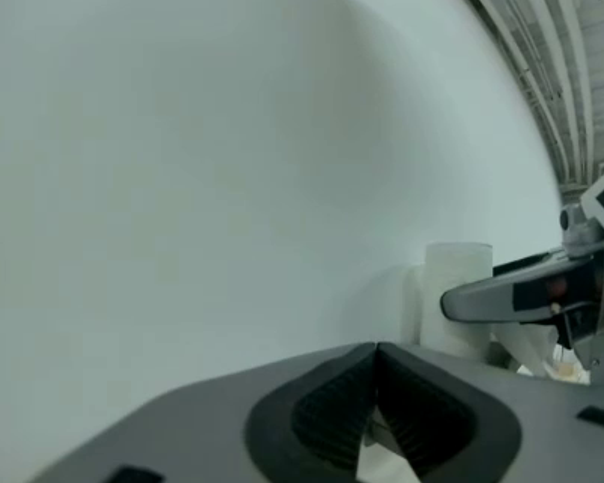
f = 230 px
(1) Can you tell how far pixel (x=178, y=161) is from the camera?
1) 255mm
2) 512mm
3) 127mm
4) 63mm
Solution: 3)
(2) Can you tell how far pixel (x=381, y=36) is from the camera?
1) 463mm
2) 223mm
Solution: 2)
(3) Can you tell how far pixel (x=354, y=184) is from the camera?
1) 302mm
2) 181mm
Solution: 2)
(4) Can you tell how far pixel (x=497, y=85) is from the camera?
1) 529mm
2) 888mm
Solution: 1)
(5) Can you tell how far pixel (x=292, y=206) is from the camera?
1) 155mm
2) 269mm
Solution: 1)
